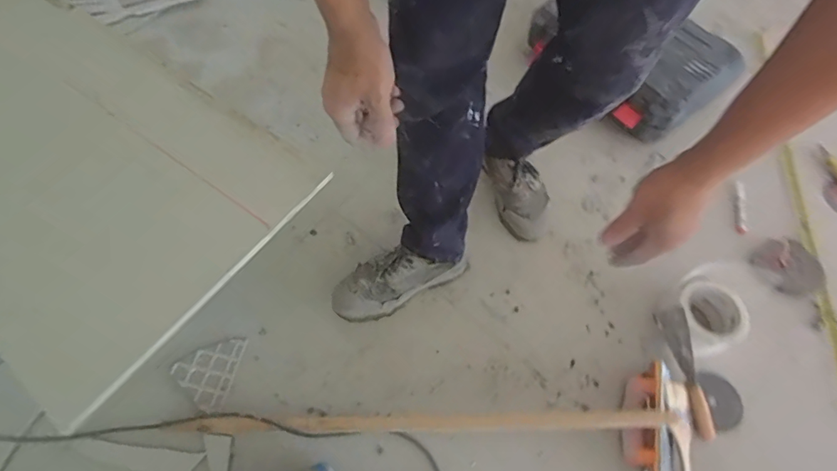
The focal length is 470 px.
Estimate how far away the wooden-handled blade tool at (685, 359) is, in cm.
75.9
